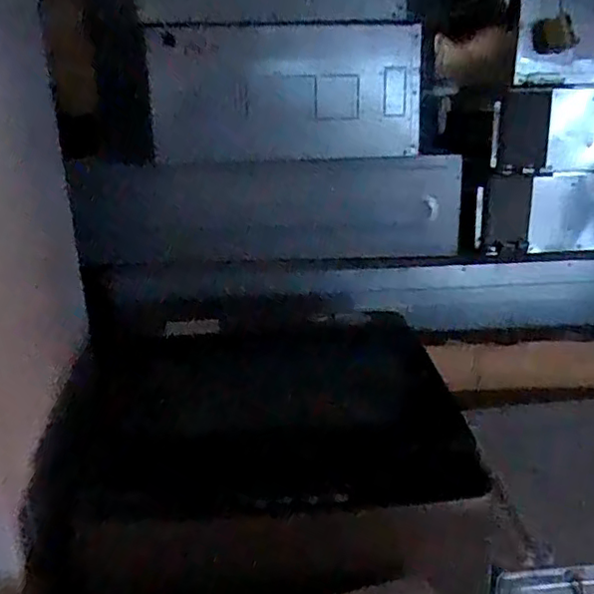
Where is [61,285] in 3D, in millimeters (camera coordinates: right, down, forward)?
(-430, -21, 1100)

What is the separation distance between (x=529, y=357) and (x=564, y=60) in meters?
0.66

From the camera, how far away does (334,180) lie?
4.332 feet

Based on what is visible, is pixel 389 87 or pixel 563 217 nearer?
pixel 389 87

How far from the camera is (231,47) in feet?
3.90

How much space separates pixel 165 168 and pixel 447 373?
2.545ft

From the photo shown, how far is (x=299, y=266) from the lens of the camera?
54.44 inches

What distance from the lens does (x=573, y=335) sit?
142.2 cm

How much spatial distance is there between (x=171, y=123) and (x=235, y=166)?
0.531 ft

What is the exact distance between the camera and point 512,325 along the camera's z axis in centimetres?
138.0

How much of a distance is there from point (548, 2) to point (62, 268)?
3.545ft

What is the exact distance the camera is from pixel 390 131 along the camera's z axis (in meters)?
1.28

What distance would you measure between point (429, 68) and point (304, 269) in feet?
1.67

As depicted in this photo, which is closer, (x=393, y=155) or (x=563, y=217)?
(x=393, y=155)

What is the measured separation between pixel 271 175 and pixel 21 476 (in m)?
0.78

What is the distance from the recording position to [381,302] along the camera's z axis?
4.515 feet

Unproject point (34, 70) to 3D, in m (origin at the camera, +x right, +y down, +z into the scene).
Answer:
(-0.444, -0.383, 1.020)

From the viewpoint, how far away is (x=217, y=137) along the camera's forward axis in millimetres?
1285

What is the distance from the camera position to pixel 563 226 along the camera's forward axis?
1449 mm

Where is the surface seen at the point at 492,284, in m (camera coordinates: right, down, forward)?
(0.435, -0.028, 1.341)
